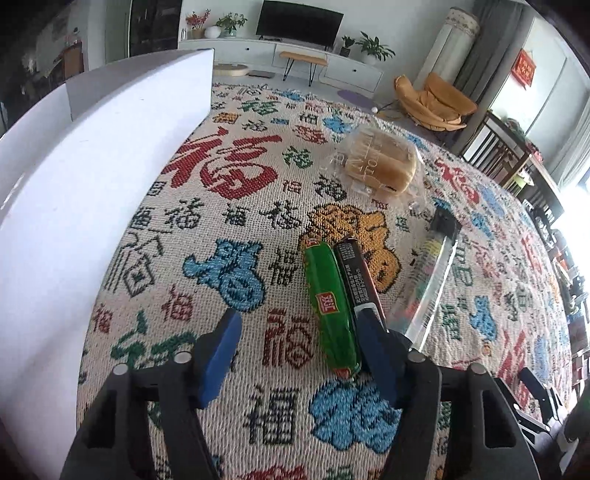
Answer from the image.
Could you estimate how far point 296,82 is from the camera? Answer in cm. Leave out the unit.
183.8
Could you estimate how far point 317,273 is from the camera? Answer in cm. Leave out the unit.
14.6
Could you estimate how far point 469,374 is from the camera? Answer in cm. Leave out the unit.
5.8
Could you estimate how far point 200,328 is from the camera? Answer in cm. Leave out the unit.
12.7
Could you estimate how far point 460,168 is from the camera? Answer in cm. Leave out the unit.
38.1
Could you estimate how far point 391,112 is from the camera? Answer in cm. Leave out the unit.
171.9
